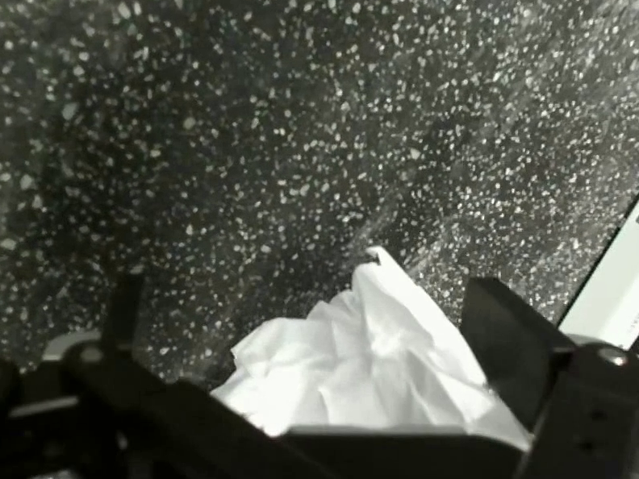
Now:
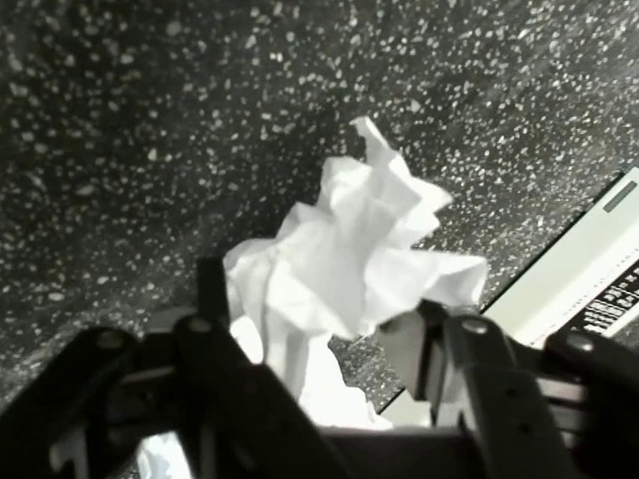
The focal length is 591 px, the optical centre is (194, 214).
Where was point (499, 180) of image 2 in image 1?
[518, 209]
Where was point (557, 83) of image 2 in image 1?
[545, 113]
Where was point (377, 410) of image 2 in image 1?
hidden
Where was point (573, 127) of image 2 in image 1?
[576, 150]
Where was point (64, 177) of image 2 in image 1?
[118, 260]
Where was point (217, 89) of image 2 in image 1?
[234, 166]
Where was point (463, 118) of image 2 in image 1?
[464, 158]
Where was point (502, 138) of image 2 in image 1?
[508, 170]
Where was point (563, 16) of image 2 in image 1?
[530, 56]
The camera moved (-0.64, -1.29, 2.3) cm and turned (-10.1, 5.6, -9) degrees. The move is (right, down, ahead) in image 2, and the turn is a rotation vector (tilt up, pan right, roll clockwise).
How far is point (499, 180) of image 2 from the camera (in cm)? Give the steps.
Same point in image 1: (518, 209)
Lens distortion: small
With the camera's turn undone = (518, 209) rotated by (10.1, -5.6, 9) degrees = (454, 152)
Parallax in x = 454 - 499 = -45 px
Pixels from centre = 454 - 194 = 260 px
Depth = (focal length * move right - pixels from centre * move ahead) / parallax = (591 * (-0.64) - 260 * 2.3) / (-45) = (-378.24 - 598) / (-45) = -976.24 / (-45) = 21.7 cm
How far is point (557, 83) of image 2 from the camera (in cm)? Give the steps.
Same point in image 1: (545, 113)
Lens distortion: small
With the camera's turn undone = (545, 113) rotated by (10.1, -5.6, 9) degrees = (501, 62)
Parallax in x = 501 - 557 = -56 px
Pixels from centre = 501 - 194 = 307 px
Depth = (focal length * move right - pixels from centre * move ahead) / parallax = (591 * (-0.64) - 307 * 2.3) / (-56) = (-378.24 - 706.1) / (-56) = -1084.34 / (-56) = 19.4 cm
